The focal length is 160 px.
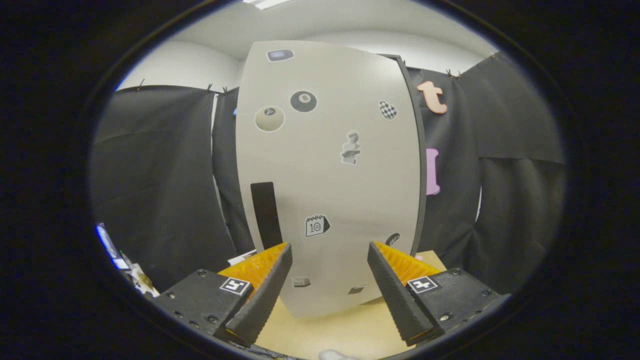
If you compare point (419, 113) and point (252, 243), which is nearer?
point (419, 113)

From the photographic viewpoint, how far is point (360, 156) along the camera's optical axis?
0.270 meters

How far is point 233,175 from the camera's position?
98.8 centimetres

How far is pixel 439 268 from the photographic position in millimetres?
573

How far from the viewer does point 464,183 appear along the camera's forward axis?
0.780 meters

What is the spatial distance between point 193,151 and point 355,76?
1.157m

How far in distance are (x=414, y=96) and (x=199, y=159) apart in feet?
4.098

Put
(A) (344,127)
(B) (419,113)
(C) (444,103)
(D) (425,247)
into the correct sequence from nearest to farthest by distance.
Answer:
(A) (344,127) → (B) (419,113) → (C) (444,103) → (D) (425,247)

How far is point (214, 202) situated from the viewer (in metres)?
0.965

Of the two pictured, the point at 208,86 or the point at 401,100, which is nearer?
the point at 401,100

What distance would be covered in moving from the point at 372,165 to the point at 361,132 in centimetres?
7.0

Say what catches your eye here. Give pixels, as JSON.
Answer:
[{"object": "light wooden table", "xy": [330, 332]}, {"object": "tall pale shoe cabinet", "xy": [327, 175]}, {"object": "black vertical handle strip", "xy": [266, 214]}]

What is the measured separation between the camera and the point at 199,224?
2.816 ft

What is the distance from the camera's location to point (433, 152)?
31.48 inches

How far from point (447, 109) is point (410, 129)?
85.5 cm

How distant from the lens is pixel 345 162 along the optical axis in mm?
261

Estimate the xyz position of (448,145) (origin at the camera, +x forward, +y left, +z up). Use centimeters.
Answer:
(77.3, -76.2, 28.9)

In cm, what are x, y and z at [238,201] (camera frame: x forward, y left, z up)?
(99.4, 58.4, -11.4)
